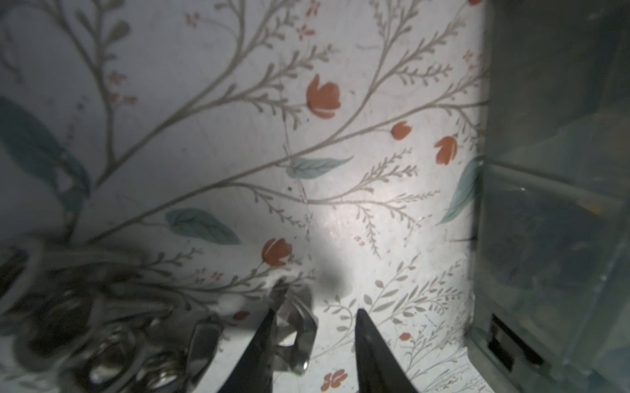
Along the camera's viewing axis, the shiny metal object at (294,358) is 8 centimetres out.
